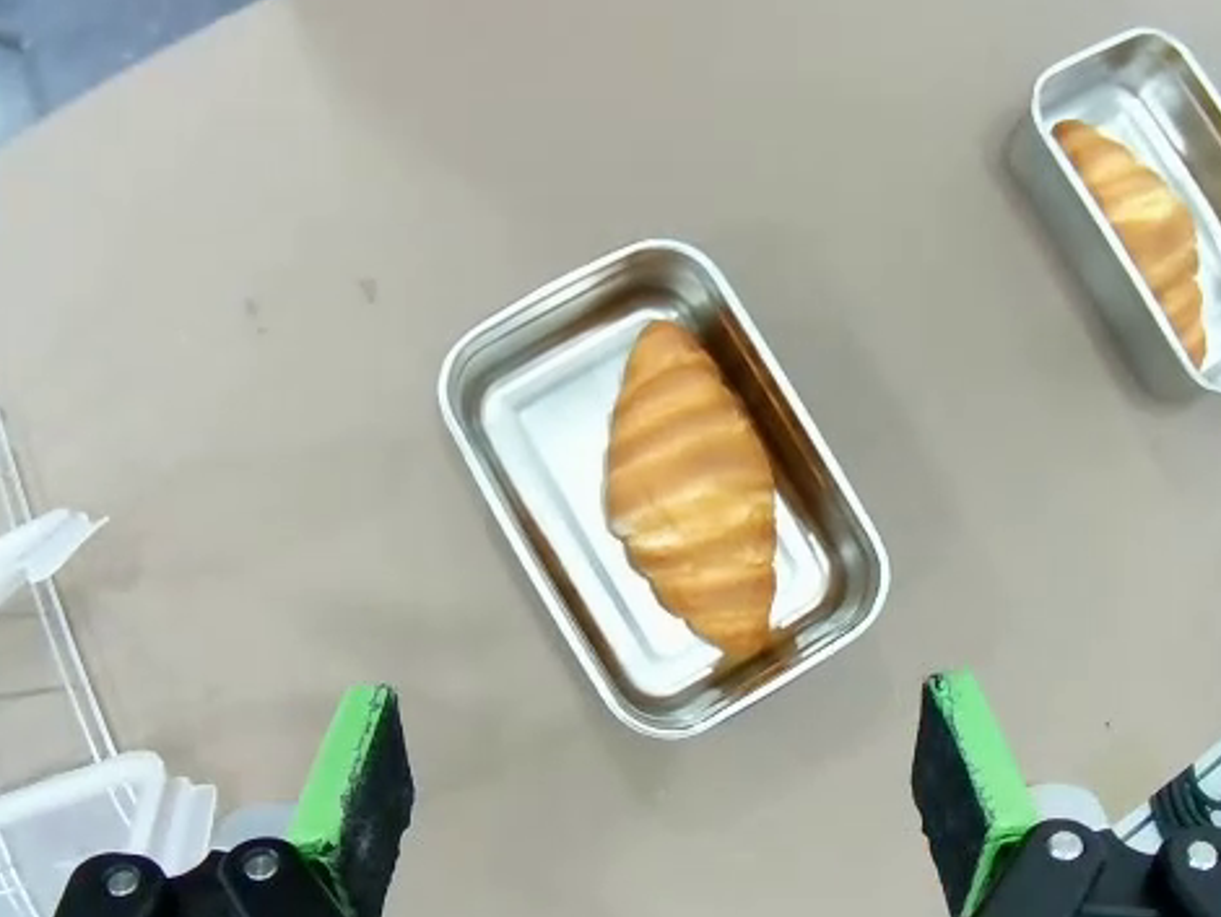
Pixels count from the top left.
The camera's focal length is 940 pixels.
The breadth of the bread at (x=692, y=484) is about 0.068 m.
The estimated distance from the bread at (x=692, y=484) to the container at (x=1136, y=87) is 0.361 m.
The physical length of the bread at (x=692, y=484) comes to roughly 0.124 m.
